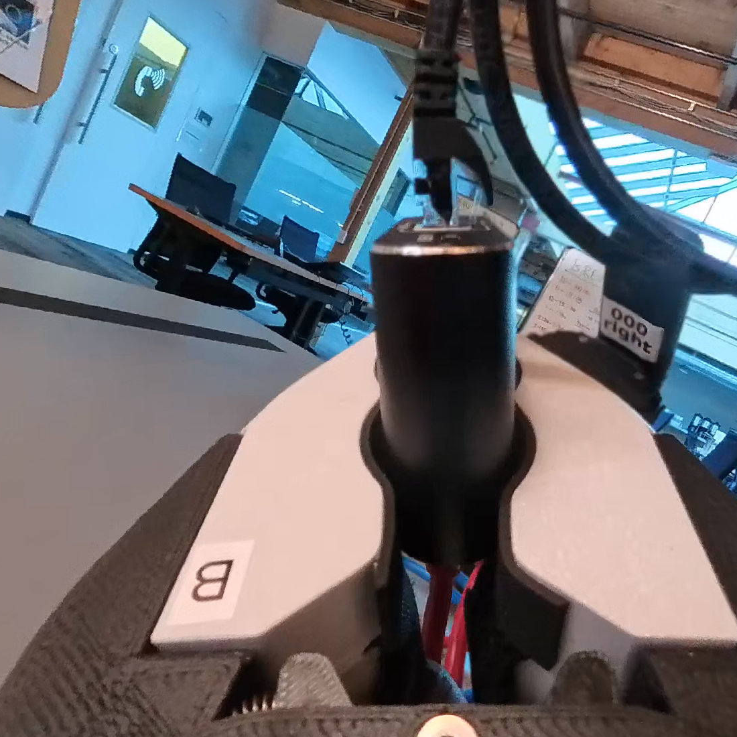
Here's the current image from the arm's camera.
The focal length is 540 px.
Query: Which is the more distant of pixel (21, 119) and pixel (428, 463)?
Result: Pixel (21, 119).
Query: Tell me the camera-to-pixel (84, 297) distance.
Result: 0.641 m.
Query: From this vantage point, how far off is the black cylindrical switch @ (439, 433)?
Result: 0.082 m.
